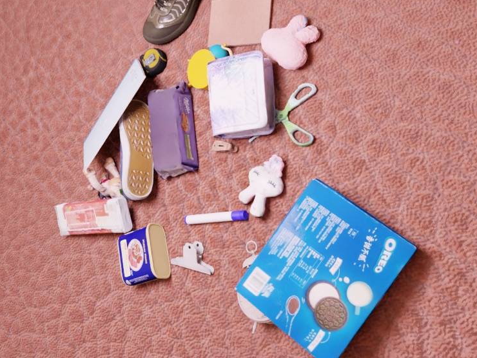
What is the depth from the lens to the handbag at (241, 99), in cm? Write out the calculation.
Opposite edges: (240, 53), (240, 138)
Actual size parallel to the image plane: about 16.6 cm
Size in pixels = 138 - 53 = 85 px
Focal length: about 590 px
Depth = focal length * actual size / size in pixels = 590 * 16.6 / 85 = 115.2 cm
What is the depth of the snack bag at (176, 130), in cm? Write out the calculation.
Opposite edges: (169, 87), (178, 176)
Actual size parallel to the image plane: about 19.1 cm
Size in pixels = sqrt((178 - 169)^2 + (176 - 87)^2) = 89 px
Depth = focal length * actual size / size in pixels = 590 * 19.1 / 89 = 126.6 cm
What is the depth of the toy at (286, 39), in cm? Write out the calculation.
Opposite edges: (306, 18), (270, 57)
Actual size parallel to the image plane: about 10.5 cm
Size in pixels = sqrt((306 - 270)^2 + (57 - 18)^2) = 53 px
Depth = focal length * actual size / size in pixels = 590 * 10.5 / 53 = 116.9 cm
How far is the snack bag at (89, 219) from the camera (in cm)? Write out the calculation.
Opposite edges: (57, 221), (130, 214)
Actual size parallel to the image plane: about 16.8 cm
Size in pixels = sqrt((130 - 57)^2 + (221 - 214)^2) = 73 px
Depth = focal length * actual size / size in pixels = 590 * 16.8 / 73 = 135.8 cm
